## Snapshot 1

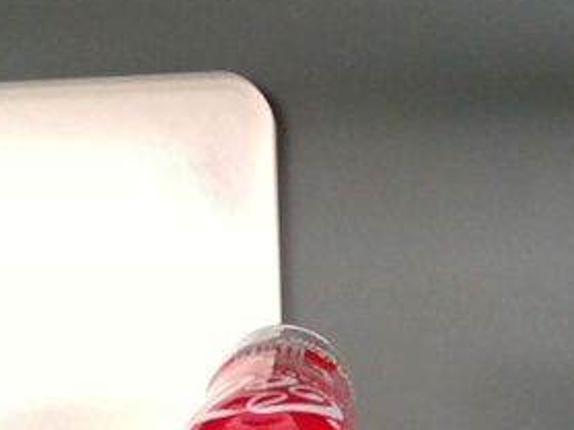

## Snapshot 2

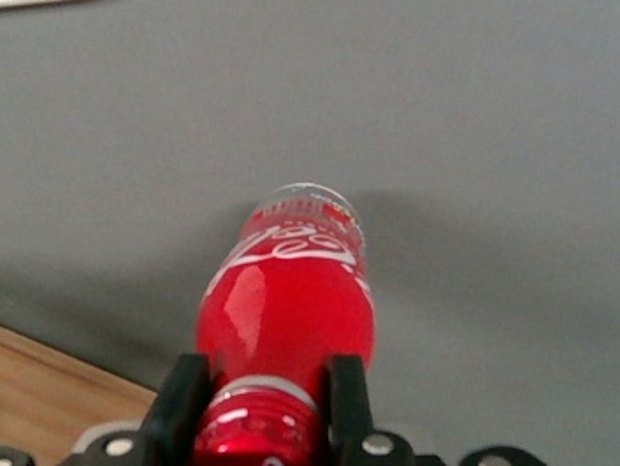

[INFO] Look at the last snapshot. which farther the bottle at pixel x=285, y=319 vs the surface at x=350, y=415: the bottle at pixel x=285, y=319
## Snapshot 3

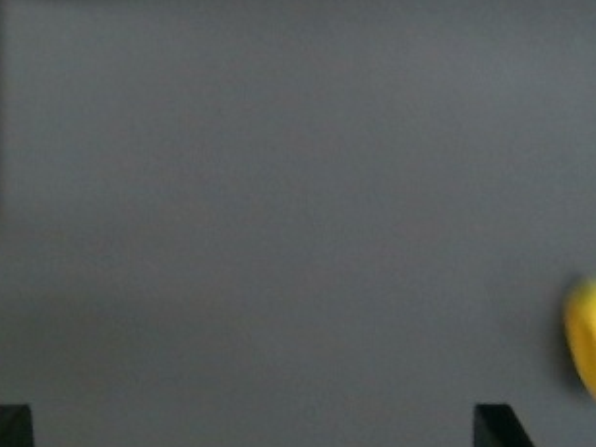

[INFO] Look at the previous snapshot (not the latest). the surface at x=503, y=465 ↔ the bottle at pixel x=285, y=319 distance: 0.077m
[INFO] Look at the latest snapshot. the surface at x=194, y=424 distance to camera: 0.551m
